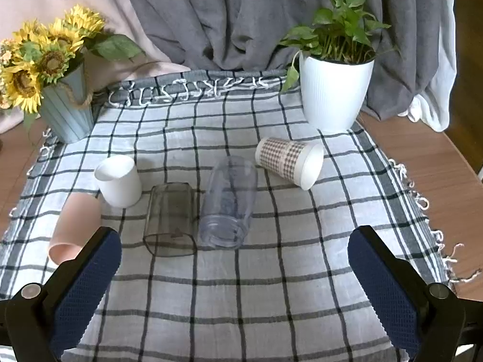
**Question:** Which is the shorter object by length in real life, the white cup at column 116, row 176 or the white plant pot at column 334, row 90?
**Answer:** the white cup

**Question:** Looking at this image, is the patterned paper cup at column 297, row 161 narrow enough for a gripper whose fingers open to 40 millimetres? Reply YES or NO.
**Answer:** NO

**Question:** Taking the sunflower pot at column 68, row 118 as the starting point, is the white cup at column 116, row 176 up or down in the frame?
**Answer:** down

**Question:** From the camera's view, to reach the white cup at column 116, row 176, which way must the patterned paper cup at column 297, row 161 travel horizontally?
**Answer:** left

